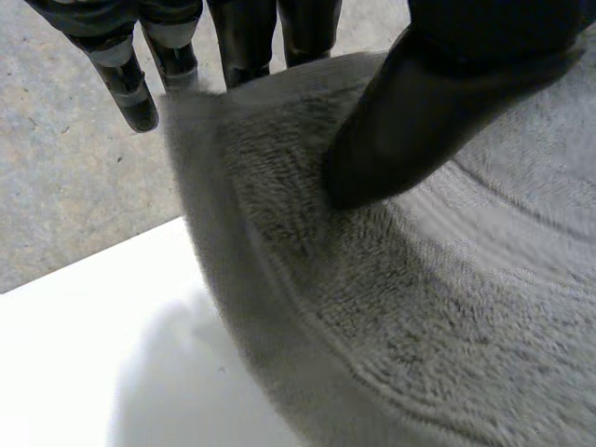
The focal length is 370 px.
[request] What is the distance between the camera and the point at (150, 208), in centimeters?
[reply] 49.6 centimeters, roughly.
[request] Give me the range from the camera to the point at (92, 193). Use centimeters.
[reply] The camera is 46.0 centimeters from the point at (92, 193).
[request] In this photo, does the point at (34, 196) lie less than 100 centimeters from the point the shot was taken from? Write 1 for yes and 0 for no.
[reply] 1
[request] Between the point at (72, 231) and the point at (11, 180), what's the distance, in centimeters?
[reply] Roughly 8.4 centimeters.
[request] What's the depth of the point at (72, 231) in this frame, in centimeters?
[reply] 45.4 centimeters or so.
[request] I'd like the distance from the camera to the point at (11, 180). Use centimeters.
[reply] Roughly 41.7 centimeters from the viewpoint.
